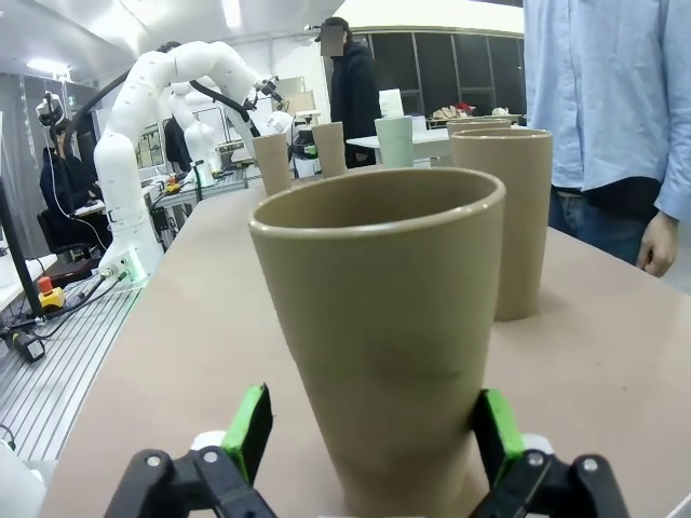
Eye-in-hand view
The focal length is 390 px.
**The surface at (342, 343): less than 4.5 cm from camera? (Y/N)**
N

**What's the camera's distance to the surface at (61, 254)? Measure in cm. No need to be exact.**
about 253 cm

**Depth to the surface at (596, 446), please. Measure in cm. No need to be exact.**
about 18 cm

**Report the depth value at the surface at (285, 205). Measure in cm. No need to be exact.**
about 14 cm

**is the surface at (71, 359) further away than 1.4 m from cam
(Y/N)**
N

